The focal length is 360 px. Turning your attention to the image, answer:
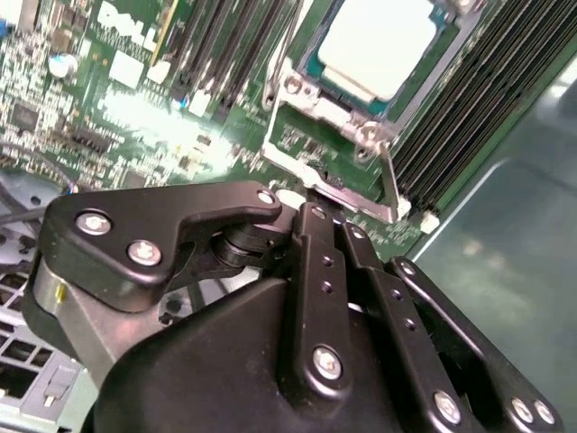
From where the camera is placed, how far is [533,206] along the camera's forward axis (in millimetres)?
162

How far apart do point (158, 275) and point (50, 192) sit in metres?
0.181

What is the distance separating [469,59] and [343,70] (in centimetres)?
6.3

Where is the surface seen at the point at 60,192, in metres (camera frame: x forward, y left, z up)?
(0.205, 0.131, 0.013)

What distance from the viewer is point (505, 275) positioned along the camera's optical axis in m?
0.159

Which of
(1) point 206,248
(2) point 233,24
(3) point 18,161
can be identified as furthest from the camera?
(3) point 18,161

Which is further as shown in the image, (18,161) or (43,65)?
(18,161)

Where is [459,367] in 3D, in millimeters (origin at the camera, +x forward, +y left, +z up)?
(96, -47, -41)

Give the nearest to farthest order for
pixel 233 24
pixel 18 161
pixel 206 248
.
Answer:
1. pixel 206 248
2. pixel 233 24
3. pixel 18 161

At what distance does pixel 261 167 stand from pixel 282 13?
0.242 ft

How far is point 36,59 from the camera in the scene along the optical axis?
0.163m

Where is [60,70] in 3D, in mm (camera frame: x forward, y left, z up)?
(158, 101, 64)

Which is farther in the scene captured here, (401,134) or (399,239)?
(399,239)

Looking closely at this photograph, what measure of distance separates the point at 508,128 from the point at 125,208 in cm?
19.5

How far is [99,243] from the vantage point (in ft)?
0.220

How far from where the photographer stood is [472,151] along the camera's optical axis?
19.2cm

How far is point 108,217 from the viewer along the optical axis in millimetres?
74

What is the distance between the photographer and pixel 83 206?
0.073m

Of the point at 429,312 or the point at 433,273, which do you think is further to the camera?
the point at 433,273

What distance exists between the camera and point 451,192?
0.669ft

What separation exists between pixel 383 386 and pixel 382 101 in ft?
0.452

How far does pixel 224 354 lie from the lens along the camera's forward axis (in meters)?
0.063

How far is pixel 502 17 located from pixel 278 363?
185 mm
